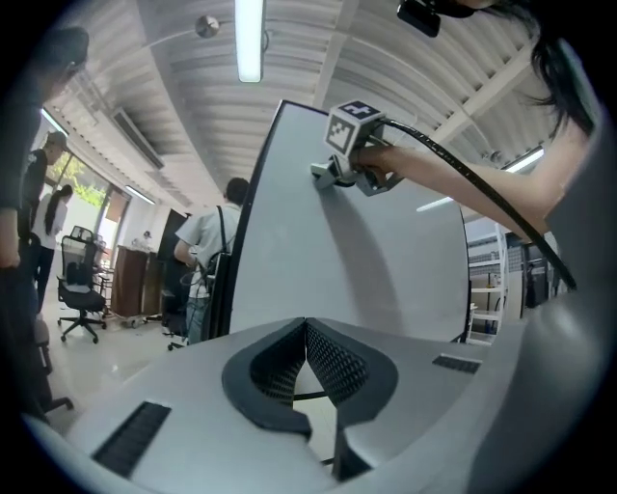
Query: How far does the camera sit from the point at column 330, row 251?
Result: Approximately 331mm
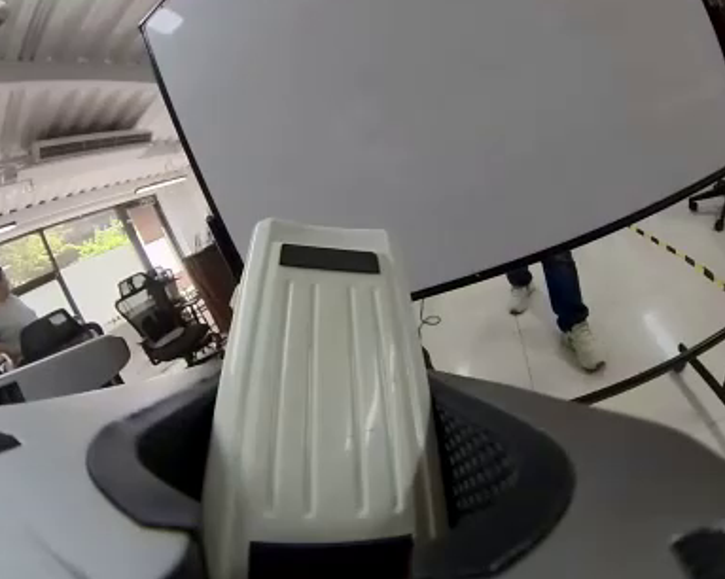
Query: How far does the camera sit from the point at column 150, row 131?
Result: Approximately 2508mm
